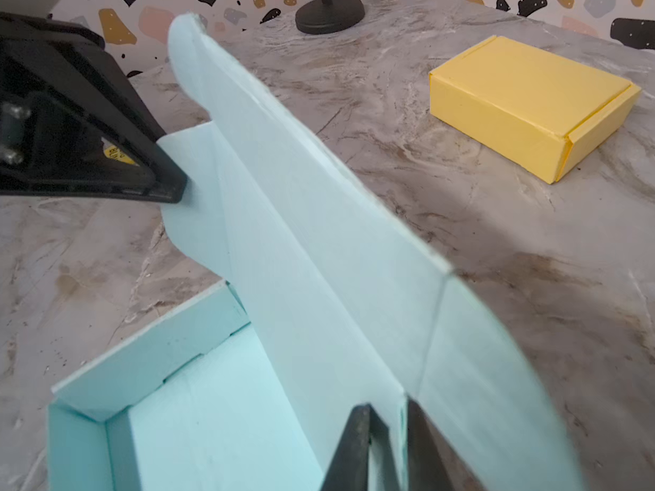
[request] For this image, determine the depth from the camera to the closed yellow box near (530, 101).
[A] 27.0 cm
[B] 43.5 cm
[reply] [A] 27.0 cm
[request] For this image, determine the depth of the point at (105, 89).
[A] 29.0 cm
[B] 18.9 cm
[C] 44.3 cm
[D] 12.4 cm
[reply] [B] 18.9 cm
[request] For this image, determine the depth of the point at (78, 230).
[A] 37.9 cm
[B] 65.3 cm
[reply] [A] 37.9 cm
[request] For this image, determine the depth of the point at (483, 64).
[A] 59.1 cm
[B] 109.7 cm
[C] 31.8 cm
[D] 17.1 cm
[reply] [C] 31.8 cm
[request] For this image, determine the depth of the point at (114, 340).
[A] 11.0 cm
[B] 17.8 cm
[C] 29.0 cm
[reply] [C] 29.0 cm
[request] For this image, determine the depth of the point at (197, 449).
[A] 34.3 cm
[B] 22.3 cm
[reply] [B] 22.3 cm
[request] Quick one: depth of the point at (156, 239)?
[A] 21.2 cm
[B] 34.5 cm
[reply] [B] 34.5 cm
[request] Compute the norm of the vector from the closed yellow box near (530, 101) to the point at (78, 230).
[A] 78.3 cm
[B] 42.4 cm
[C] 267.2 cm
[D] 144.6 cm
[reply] [B] 42.4 cm
